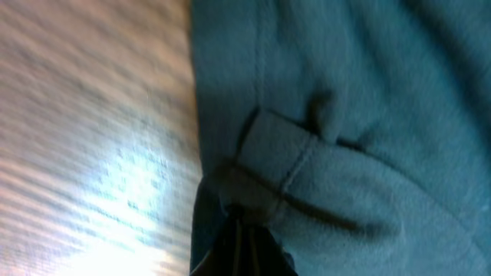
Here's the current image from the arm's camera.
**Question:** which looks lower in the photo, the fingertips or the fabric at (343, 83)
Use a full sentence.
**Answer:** In the photo, the fingertips appear lower than the fabric at (343, 83).

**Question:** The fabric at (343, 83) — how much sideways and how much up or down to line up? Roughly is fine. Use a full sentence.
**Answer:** The end effector points straight at the fabric at (343, 83) after shifting 4 cm to the right and 5 cm up.

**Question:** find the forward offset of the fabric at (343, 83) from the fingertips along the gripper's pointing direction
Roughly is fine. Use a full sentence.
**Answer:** The forward offset of the fabric at (343, 83) from the gripper's fingertips along the gripper's pointing direction is 2 cm.

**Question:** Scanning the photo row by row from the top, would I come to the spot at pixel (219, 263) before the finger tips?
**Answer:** No.

